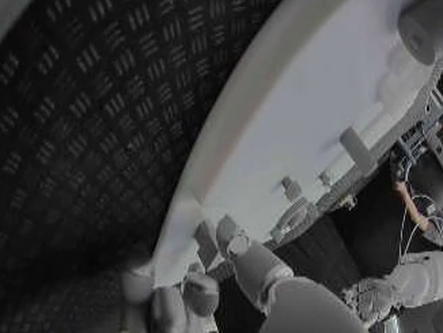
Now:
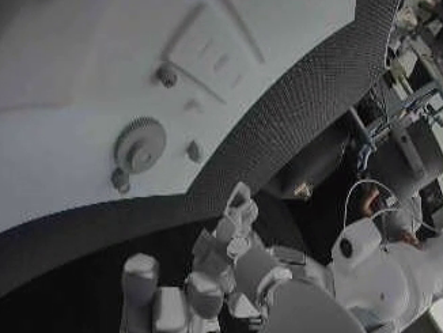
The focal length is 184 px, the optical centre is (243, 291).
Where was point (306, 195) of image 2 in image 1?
[350, 205]
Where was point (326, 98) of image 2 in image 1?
[384, 149]
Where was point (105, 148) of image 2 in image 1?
[278, 220]
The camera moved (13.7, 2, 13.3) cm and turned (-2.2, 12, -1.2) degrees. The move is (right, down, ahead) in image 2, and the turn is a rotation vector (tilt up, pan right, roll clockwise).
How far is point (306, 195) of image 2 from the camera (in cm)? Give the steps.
Match in image 1: (350, 205)
Lens distortion: too large to triangulate
Estimated depth: about 157.0 cm
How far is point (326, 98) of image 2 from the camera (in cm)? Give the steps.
Match in image 1: (384, 149)
Lens distortion: too large to triangulate
Estimated depth: about 31.0 cm
